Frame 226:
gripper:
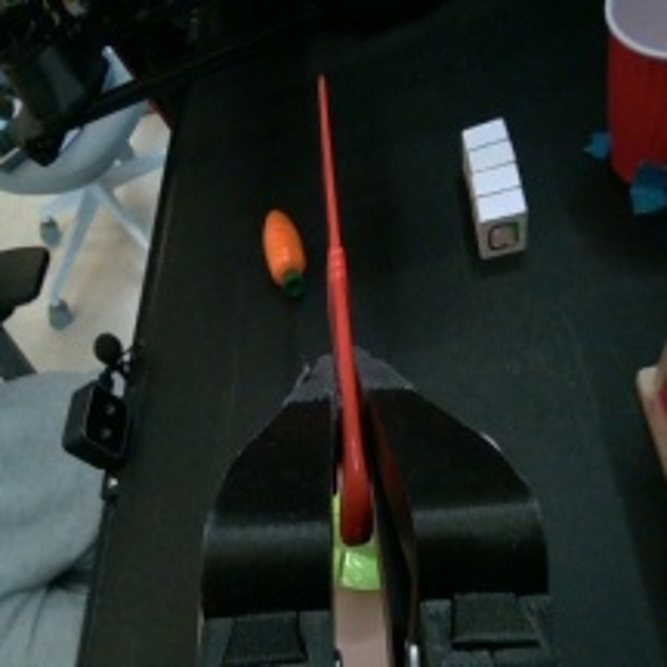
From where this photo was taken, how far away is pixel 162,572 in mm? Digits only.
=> 386
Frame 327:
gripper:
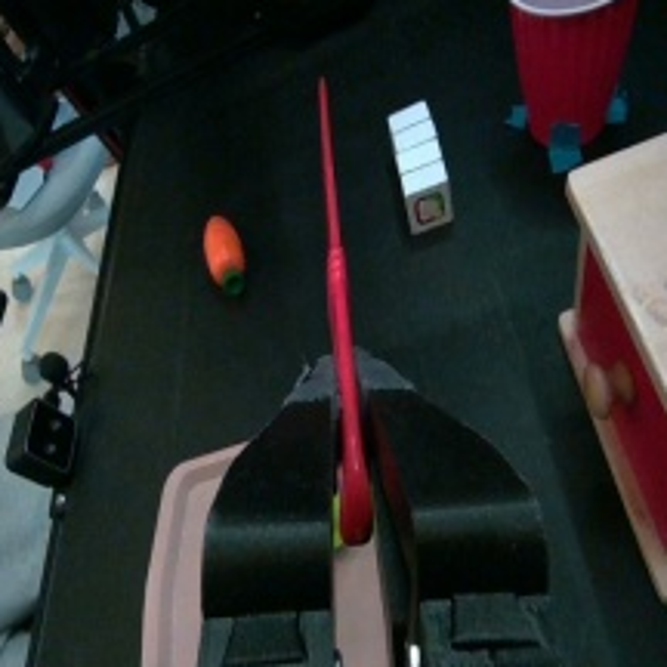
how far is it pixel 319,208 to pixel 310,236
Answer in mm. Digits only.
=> 28
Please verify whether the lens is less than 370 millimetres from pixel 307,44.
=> Nope
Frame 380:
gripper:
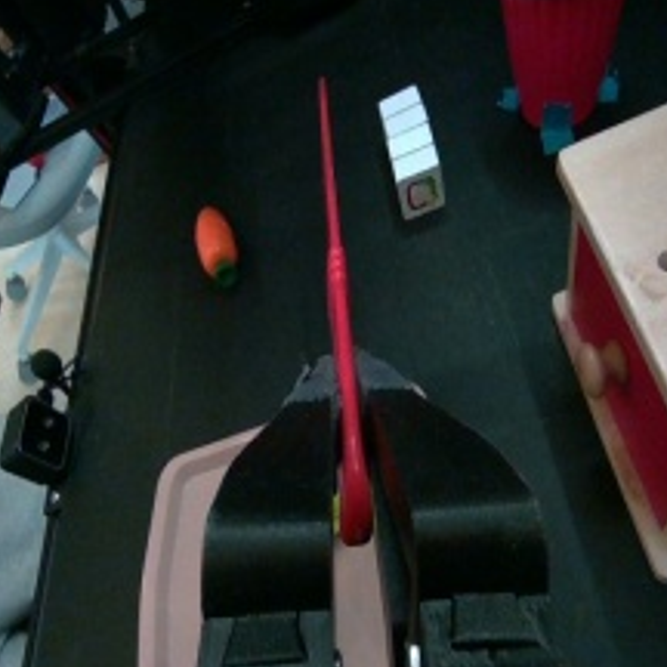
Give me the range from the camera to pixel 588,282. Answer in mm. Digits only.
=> 285
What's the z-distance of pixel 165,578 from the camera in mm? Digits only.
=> 351
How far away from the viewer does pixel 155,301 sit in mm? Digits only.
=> 494
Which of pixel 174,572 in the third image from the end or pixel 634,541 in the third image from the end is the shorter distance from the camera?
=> pixel 634,541 in the third image from the end
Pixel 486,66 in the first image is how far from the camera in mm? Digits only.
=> 531
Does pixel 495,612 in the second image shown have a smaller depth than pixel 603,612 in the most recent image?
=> Yep
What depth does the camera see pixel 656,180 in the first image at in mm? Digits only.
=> 394
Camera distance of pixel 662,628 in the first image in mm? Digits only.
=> 286
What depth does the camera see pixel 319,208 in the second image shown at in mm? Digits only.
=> 490
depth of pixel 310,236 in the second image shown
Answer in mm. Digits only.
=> 476
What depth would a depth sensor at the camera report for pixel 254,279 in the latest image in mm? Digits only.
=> 461
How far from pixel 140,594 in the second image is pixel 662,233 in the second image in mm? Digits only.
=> 381
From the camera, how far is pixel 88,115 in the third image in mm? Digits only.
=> 698
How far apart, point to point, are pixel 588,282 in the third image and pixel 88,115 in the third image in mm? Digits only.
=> 693
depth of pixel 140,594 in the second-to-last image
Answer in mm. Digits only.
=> 364
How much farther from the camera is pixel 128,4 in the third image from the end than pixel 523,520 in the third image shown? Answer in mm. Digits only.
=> 715
